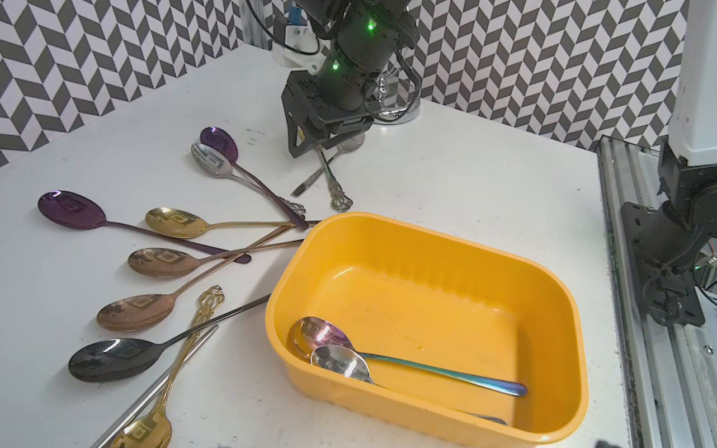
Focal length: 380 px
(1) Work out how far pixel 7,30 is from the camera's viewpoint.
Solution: About 44.7 cm
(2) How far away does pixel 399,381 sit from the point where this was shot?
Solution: About 31.3 cm
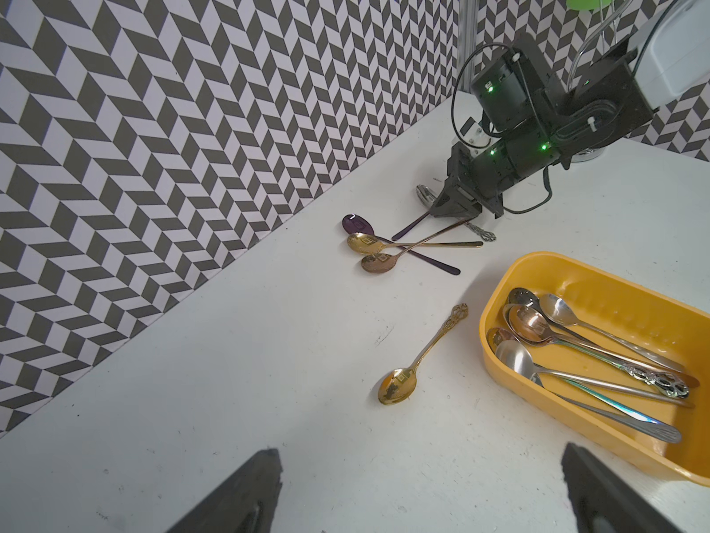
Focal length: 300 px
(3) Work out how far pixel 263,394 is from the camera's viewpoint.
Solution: About 37.8 cm
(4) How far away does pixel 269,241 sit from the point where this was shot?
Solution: About 55.5 cm
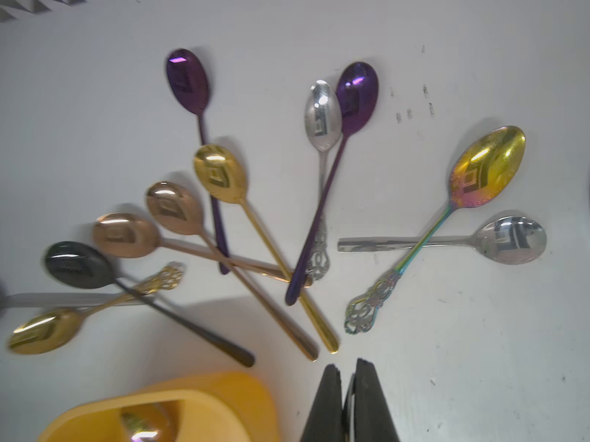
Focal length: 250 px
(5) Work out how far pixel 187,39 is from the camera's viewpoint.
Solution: About 30.7 cm
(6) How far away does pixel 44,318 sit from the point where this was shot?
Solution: About 27.5 cm
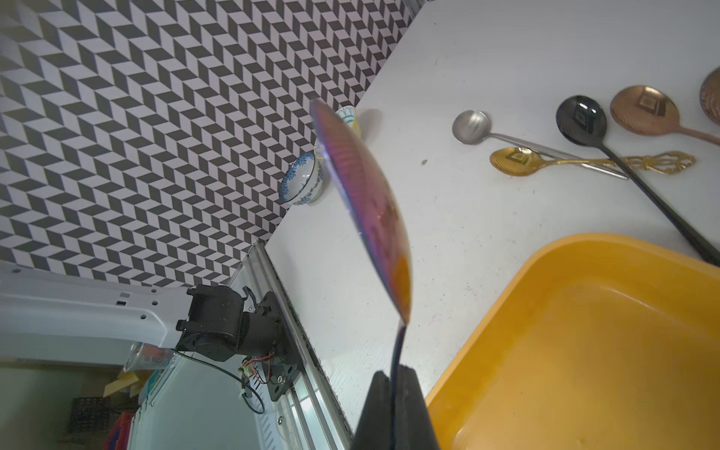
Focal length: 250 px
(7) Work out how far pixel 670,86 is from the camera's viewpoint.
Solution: About 24.1 cm
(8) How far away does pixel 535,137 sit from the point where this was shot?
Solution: About 29.6 cm
